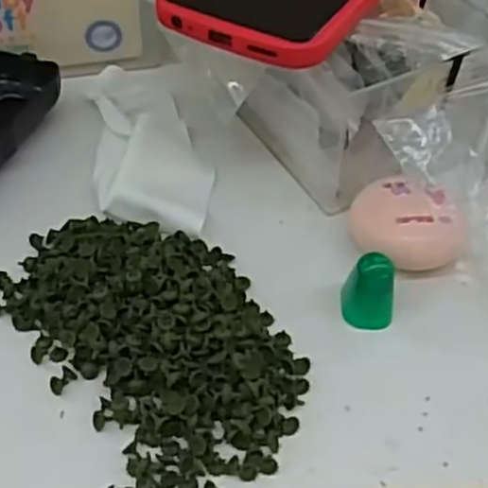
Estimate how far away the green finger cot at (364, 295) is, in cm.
29.7
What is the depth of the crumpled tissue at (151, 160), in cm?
37.3
